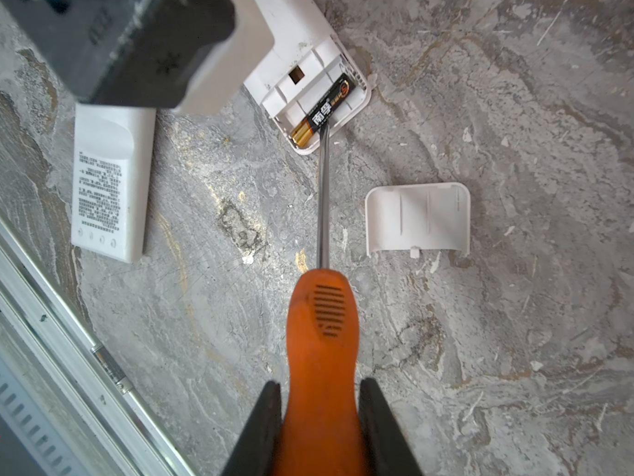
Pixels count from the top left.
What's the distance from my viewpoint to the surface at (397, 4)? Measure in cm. Roughly 15.8 centimetres.
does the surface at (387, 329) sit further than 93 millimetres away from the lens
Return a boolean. true
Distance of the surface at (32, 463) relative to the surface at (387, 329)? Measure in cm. Roughly 34.5 centimetres in a straight line.
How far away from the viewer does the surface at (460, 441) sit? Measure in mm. I'd estimate 203 millimetres.
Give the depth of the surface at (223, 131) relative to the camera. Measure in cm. 19.1 centimetres.
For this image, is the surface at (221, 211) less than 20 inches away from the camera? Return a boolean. true
